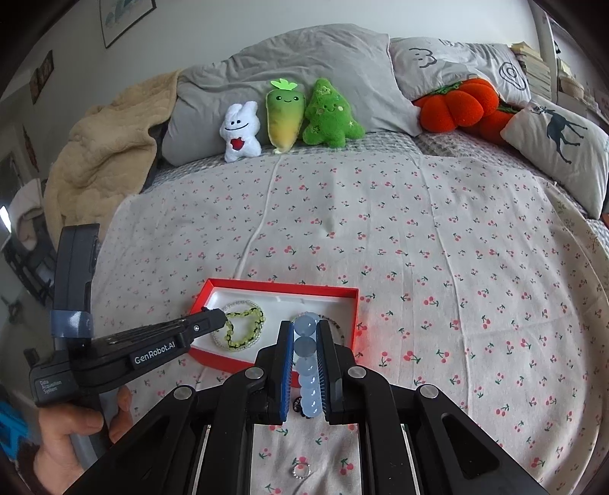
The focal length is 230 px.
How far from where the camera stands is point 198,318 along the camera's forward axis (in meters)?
0.172

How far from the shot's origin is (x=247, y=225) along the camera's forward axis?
406 millimetres

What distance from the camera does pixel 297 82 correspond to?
0.536 meters

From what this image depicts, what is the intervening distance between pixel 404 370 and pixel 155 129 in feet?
3.339

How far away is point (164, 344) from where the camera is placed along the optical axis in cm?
11.1

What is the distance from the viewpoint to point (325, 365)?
0.084m

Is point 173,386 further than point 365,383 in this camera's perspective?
Yes

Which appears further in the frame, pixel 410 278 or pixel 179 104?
pixel 179 104

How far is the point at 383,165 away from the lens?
1.328ft

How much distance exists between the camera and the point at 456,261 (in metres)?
0.281

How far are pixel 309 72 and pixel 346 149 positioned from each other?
0.964ft

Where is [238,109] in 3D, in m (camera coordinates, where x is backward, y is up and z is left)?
(-0.549, 0.460, 0.196)

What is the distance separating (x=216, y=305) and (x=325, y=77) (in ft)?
2.179

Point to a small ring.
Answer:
(302, 471)

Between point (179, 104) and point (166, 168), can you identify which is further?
point (166, 168)

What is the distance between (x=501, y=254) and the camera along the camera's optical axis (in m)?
0.264

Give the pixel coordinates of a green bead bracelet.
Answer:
(244, 329)

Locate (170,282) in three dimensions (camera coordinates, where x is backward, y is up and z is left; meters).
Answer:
(-0.345, -0.024, 0.225)

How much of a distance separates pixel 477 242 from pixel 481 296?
0.106 metres
